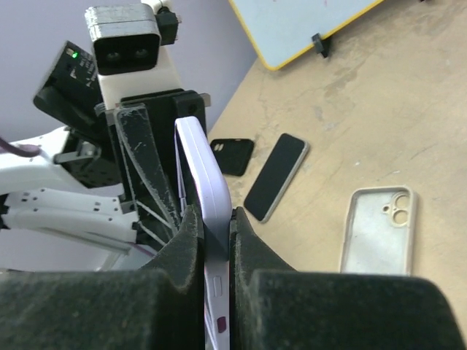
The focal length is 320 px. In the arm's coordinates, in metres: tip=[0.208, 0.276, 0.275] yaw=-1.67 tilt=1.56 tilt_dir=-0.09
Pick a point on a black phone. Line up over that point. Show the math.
Black phone: pixel (290, 151)
Where the gripper would land: (445, 310)
Gap right in the picture ≈ -0.119 m
Gap up in the picture ≈ 0.267 m
Picture right, in the arm's axes = (cos(yaw), sin(yaw)) = (cos(-1.67), sin(-1.67)) = (-0.099, -0.995)
Picture up, in the arm's axes = (-sin(yaw), cos(yaw)) = (0.995, -0.099)
Move = gap right × picture right + gap up × picture up = -0.119 × (-0.099, -0.995) + 0.267 × (0.995, -0.099) = (0.277, 0.092) m
Goal = tip + move = (0.208, 0.276) + (0.277, 0.092) = (0.485, 0.368) m
Length of the move = √(0.277² + 0.092²) = 0.292 m
Lined up to begin with (within 0.02 m)? 0.292 ≥ 0.02, so no
